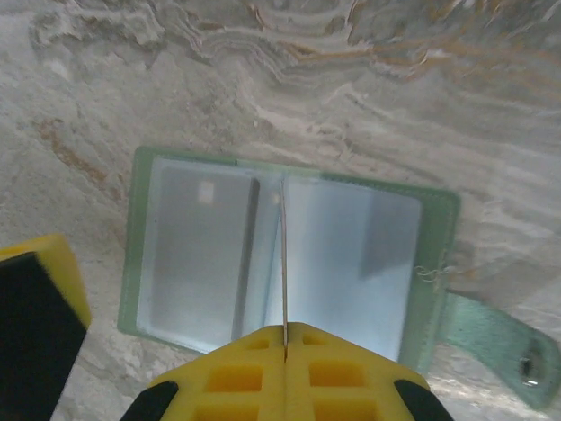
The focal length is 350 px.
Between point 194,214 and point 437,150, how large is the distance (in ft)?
0.395

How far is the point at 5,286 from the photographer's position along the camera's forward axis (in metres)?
0.100

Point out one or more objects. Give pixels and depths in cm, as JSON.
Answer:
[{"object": "card holder", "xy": [352, 264], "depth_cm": 15.7}]

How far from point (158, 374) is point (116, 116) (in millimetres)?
149

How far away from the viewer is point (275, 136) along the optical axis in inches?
6.61

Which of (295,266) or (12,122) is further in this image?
(12,122)

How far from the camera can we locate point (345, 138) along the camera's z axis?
0.514 ft

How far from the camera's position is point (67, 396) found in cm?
22.4

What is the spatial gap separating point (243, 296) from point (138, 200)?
0.081 meters

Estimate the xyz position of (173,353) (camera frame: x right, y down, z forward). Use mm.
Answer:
(-60, 79, 194)

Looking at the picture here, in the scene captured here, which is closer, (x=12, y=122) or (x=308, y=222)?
(x=308, y=222)

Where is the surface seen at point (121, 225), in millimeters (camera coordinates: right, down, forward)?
(-92, 9, 203)

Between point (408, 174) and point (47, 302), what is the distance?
0.142 metres

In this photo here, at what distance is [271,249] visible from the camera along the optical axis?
0.171 m

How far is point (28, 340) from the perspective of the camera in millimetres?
105

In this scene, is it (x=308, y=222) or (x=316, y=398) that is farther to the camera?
(x=308, y=222)

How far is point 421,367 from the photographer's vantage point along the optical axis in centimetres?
14.9

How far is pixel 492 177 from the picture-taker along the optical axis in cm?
13.7
